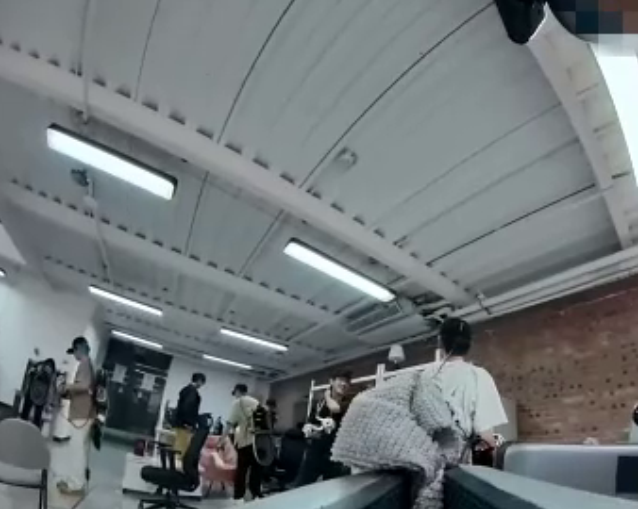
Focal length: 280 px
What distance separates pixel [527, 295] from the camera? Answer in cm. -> The camera is 236 cm from pixel [527, 295].
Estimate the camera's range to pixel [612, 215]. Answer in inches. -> Approximately 59 in.
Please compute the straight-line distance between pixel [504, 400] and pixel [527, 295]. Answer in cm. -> About 114 cm apart.
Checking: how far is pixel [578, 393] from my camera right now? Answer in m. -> Estimated at 1.63 m.
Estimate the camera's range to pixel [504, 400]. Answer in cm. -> Maybe 199 cm.
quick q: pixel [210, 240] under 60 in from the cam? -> No
